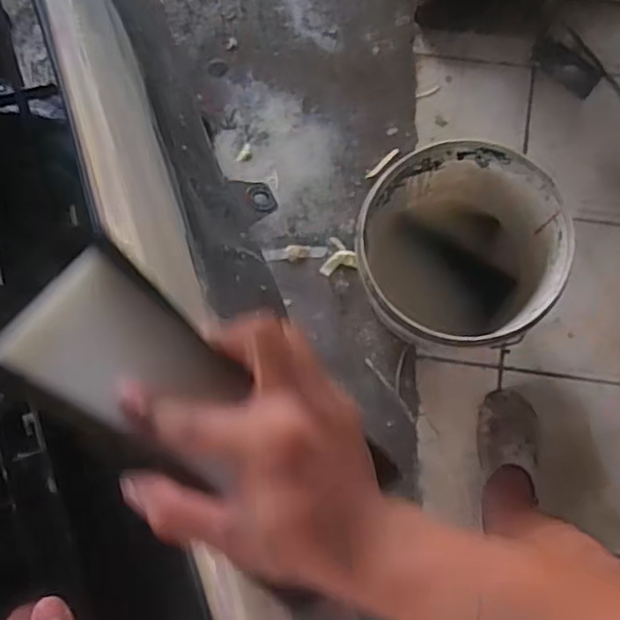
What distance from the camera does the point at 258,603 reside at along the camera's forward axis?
35.2 cm

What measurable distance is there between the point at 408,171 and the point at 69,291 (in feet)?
2.525

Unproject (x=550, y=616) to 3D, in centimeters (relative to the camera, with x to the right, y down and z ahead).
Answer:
(11.0, 14.0, 29.8)

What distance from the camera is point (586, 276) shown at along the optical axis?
4.162ft

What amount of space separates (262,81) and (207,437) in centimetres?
119.3

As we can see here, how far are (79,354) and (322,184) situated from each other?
105.7cm

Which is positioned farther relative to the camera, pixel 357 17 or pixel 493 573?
pixel 357 17

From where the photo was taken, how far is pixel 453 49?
54.13 inches

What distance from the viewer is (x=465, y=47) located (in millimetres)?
1368

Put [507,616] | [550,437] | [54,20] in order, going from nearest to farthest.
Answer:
[507,616], [54,20], [550,437]

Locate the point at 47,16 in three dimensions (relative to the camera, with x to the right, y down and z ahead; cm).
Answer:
(-17.0, -19.0, 42.1)

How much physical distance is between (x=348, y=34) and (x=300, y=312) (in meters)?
0.611

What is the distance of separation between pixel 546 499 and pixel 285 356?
40.70 inches

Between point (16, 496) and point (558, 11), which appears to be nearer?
point (16, 496)

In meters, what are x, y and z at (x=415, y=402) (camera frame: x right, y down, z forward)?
(0.201, 0.177, 1.243)

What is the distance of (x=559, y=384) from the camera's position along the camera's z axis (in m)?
1.241

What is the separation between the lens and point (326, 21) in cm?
140.1

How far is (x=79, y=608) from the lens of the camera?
1.222 ft

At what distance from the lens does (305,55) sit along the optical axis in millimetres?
1383

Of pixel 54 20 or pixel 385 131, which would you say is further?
pixel 385 131

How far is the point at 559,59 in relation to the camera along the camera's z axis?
4.428 feet

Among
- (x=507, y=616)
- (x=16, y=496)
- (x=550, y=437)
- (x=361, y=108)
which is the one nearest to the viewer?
(x=507, y=616)

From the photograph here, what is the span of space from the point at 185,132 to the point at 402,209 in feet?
2.540
